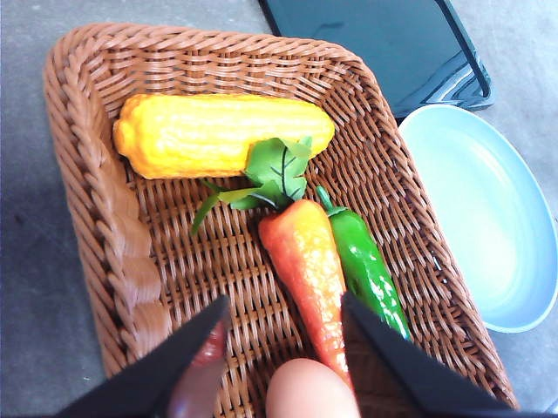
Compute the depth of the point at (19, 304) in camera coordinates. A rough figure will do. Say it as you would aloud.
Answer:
Seven inches.
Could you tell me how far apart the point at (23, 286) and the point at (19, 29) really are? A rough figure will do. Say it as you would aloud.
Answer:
Six inches.
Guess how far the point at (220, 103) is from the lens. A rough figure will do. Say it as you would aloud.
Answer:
Eight inches.
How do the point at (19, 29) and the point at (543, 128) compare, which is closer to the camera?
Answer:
The point at (19, 29).
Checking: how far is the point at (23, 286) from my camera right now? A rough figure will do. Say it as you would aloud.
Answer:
Seven inches.
